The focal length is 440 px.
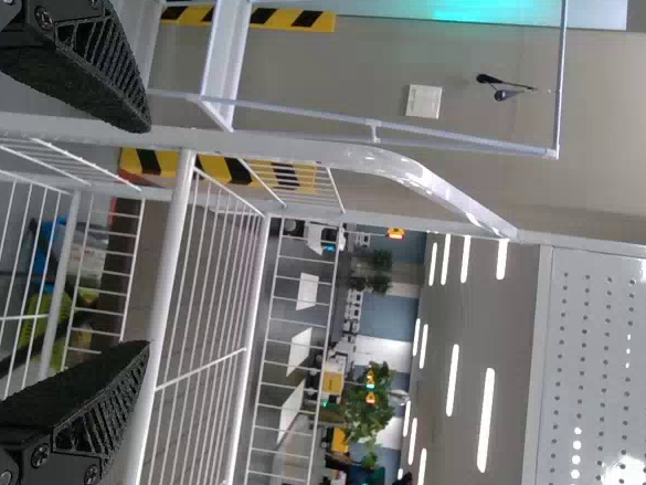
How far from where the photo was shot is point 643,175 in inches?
57.94

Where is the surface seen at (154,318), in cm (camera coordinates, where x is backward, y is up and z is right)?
(-30.7, -5.4, -12.0)

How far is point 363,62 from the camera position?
5.398 ft

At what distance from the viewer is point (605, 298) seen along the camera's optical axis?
1.673ft

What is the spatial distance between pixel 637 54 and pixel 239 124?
146.8 cm

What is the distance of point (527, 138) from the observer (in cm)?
153.3

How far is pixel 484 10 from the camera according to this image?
1.602m

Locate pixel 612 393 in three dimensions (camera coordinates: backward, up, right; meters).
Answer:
(-0.501, -0.175, 0.334)

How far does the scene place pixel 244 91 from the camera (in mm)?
1690

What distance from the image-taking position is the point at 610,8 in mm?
1574

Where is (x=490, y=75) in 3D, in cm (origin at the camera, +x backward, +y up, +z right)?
(-157.3, 61.1, 61.4)

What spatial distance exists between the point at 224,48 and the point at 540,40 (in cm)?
114.5

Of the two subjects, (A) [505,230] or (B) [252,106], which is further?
(B) [252,106]

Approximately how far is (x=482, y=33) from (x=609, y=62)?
0.456 meters

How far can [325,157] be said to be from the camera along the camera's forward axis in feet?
0.987

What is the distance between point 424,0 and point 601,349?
5.052 feet

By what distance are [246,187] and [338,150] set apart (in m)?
1.492

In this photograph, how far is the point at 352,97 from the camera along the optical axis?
1.633 metres

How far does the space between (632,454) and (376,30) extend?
5.192 ft

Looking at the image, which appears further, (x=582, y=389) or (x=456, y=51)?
(x=456, y=51)

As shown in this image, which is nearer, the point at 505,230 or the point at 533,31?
the point at 505,230
